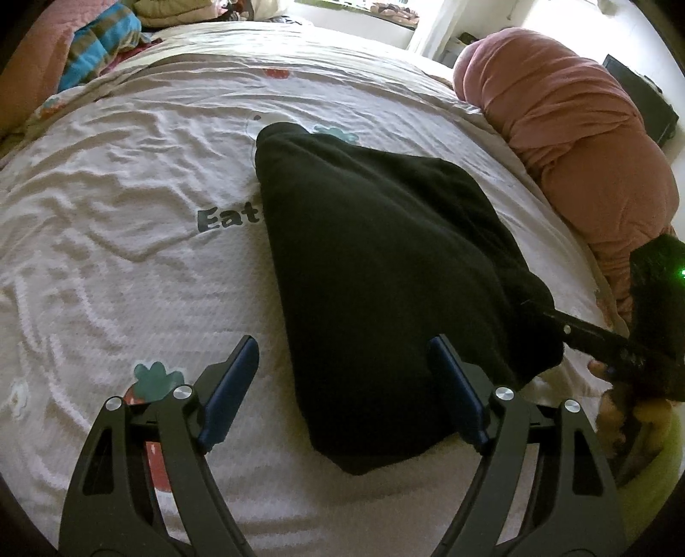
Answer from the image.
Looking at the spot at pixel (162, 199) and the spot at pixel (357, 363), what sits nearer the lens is the spot at pixel (357, 363).
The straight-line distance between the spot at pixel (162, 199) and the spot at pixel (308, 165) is 129 mm.
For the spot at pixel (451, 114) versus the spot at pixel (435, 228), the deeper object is the spot at pixel (451, 114).
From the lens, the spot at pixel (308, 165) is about 177 mm away.
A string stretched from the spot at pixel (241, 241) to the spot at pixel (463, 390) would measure 169 mm.
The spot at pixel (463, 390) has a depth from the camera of 77 mm.
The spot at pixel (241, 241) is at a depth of 182 mm.
